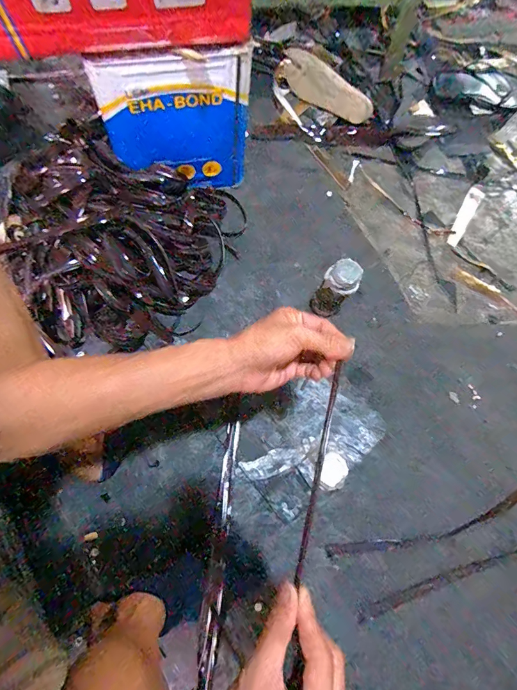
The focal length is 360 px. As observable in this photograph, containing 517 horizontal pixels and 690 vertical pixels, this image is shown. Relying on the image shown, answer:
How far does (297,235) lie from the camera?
0.707m

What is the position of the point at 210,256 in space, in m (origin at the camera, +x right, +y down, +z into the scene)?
(-0.089, -0.163, 0.666)

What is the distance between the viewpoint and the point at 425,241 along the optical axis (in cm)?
75.9

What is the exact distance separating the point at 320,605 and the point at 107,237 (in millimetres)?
662

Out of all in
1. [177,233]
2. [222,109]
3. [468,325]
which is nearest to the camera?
[222,109]

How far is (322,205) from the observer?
735 millimetres

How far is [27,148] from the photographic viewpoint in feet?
2.084

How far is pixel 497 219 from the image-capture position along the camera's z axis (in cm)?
80.6

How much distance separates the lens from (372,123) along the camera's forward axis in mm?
807

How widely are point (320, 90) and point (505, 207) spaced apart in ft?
1.619

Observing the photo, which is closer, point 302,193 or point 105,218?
point 105,218

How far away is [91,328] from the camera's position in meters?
0.606

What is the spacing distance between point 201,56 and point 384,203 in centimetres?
44.5

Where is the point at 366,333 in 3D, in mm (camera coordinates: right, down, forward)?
(201, -21, 670)

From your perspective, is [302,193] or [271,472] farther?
[302,193]

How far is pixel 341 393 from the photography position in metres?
0.634

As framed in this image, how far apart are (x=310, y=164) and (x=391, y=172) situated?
0.181m

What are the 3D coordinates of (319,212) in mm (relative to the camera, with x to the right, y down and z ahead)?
(123, -267, 727)

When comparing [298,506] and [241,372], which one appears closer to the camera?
[241,372]

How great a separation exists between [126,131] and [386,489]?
2.336 ft

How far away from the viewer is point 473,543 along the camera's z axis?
56.0 cm

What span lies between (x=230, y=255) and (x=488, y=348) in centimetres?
53.5

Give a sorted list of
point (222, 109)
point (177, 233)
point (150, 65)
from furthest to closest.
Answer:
point (177, 233)
point (222, 109)
point (150, 65)
